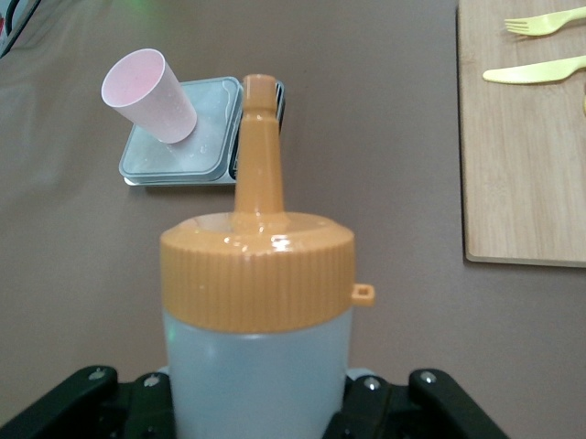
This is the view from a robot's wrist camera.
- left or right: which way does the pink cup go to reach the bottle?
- Right
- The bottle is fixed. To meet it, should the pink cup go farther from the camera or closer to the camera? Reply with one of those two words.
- Closer
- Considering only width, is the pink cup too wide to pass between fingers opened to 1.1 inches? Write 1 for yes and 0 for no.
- 1
